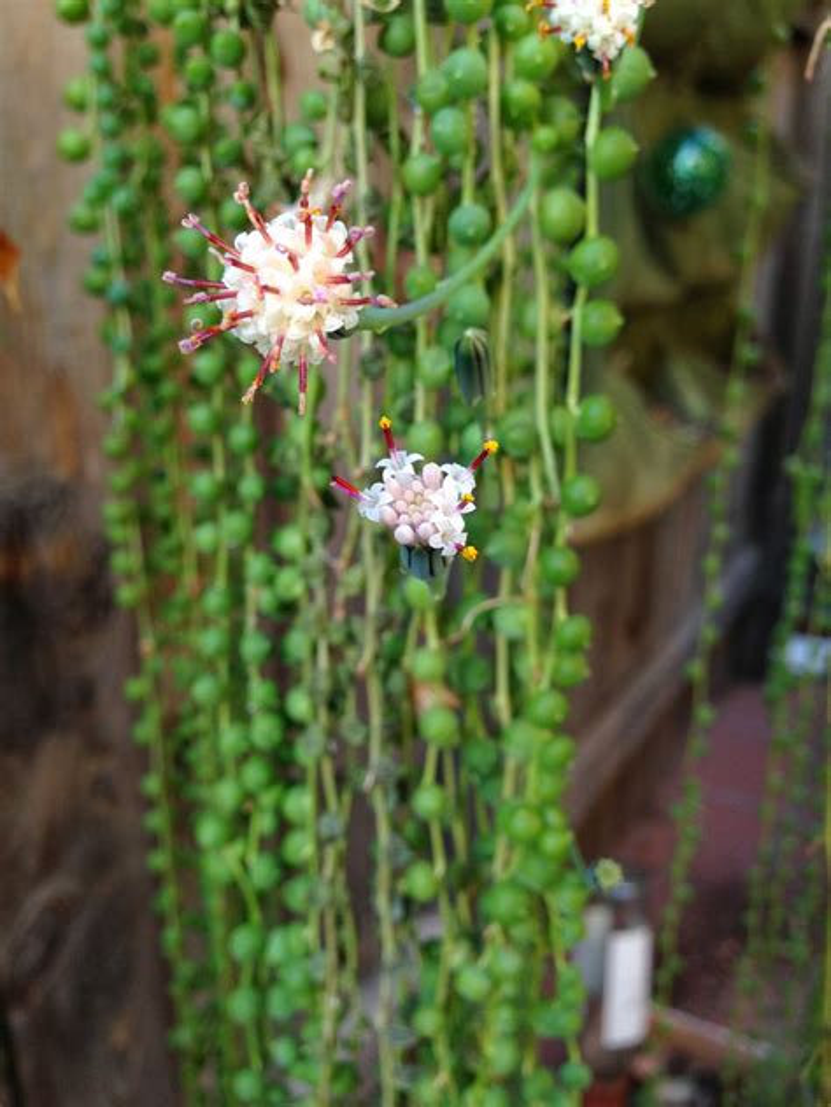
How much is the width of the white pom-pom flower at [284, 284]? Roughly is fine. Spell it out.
Two centimetres
